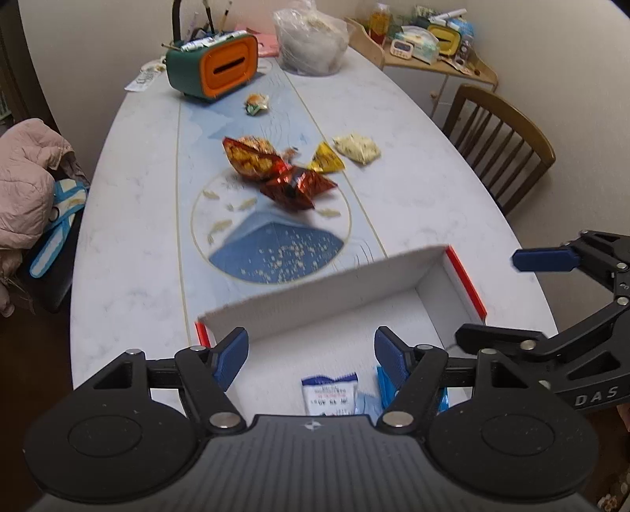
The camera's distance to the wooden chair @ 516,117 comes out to 775 millimeters.
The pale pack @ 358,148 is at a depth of 495 millimeters.
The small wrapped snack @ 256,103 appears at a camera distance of 559 millimeters.
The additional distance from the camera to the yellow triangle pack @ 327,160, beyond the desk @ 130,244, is 88 millimeters.
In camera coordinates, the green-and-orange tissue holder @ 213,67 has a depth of 521 millimeters.
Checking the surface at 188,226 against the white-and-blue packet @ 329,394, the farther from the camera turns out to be the surface at 188,226.
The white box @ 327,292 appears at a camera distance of 302 millimeters.
